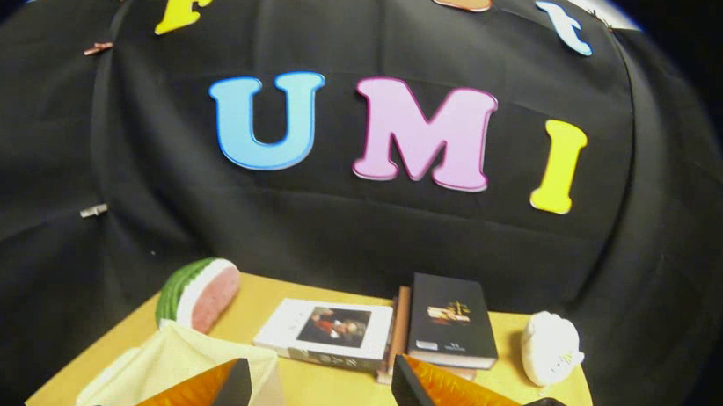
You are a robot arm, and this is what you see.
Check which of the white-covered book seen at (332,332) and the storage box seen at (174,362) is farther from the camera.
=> The white-covered book
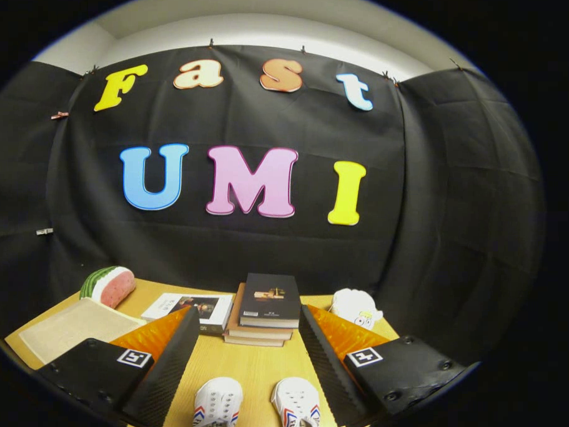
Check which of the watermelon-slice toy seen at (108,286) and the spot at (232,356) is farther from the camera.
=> The watermelon-slice toy seen at (108,286)
